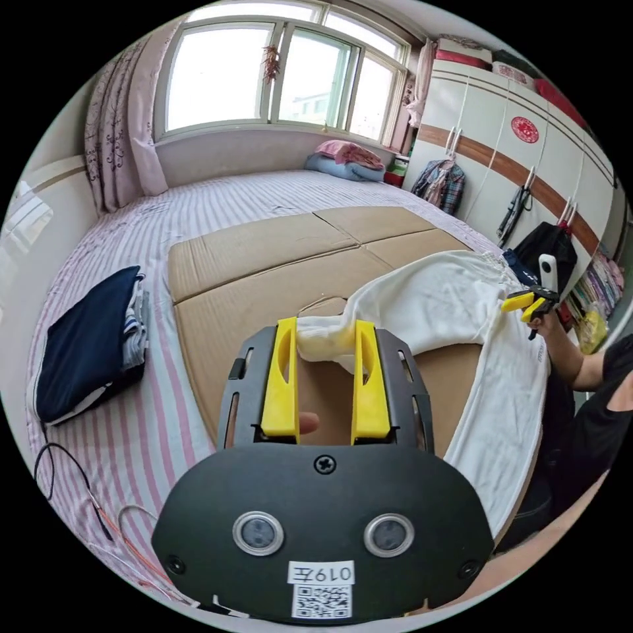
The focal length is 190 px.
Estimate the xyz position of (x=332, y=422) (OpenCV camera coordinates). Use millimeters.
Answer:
(18, 127, 213)

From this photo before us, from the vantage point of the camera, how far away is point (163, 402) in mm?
195

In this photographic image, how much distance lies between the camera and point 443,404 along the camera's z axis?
23.8cm

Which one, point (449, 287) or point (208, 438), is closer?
point (208, 438)

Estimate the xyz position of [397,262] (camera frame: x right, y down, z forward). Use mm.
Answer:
(224, -166, 488)

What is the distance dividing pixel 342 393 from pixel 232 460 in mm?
208

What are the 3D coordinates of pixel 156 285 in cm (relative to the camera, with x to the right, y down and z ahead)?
(-37.9, -8.4, 33.0)

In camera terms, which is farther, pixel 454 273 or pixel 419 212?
pixel 419 212

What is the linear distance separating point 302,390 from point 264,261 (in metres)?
0.299

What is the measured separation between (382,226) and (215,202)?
2.455 ft

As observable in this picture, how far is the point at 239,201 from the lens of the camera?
0.701 metres

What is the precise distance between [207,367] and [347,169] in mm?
1680

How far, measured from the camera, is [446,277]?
47.2cm

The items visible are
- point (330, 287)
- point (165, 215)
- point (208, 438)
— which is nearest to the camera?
point (208, 438)

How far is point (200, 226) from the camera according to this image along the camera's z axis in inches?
20.47

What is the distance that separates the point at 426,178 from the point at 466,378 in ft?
7.706

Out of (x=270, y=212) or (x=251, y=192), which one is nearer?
(x=270, y=212)

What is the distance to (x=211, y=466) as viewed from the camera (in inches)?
1.68

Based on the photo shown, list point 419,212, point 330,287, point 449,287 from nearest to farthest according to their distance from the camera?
1. point 330,287
2. point 449,287
3. point 419,212

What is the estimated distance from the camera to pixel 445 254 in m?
0.572

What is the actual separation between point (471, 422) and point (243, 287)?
1.556 feet

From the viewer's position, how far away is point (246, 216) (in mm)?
594

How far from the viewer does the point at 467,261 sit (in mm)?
584
